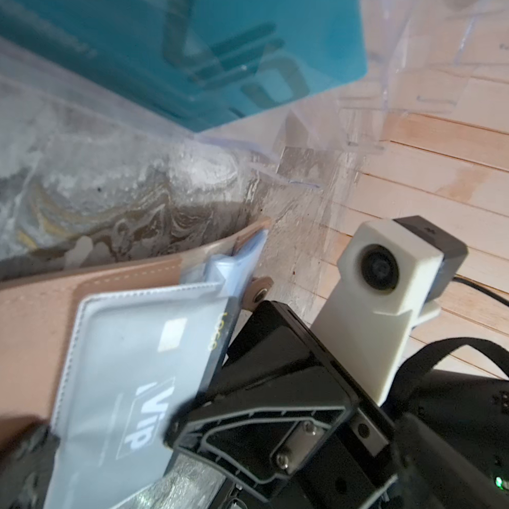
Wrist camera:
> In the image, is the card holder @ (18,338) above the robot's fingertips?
yes
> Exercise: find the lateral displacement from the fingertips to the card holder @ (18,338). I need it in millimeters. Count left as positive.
+45
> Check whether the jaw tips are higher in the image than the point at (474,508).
yes
